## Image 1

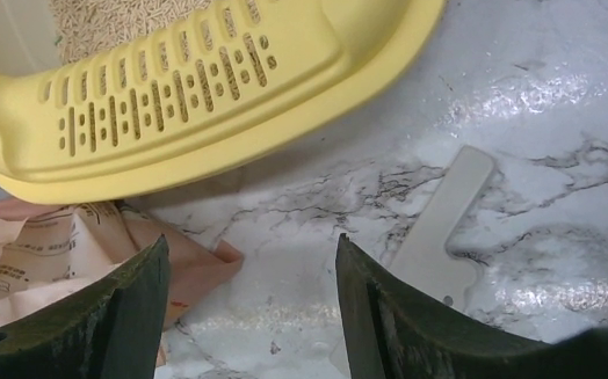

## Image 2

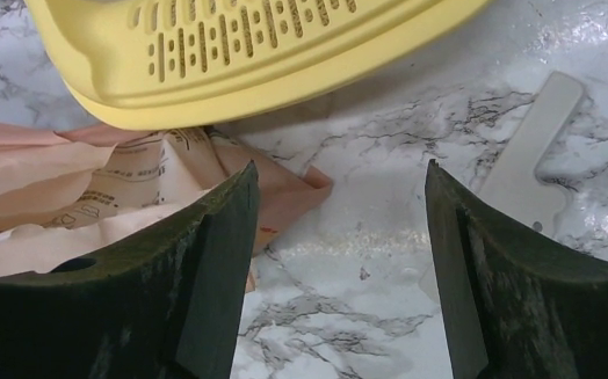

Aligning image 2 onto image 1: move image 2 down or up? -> Down
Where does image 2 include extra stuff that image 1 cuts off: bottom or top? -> Bottom
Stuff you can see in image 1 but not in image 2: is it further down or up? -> Up
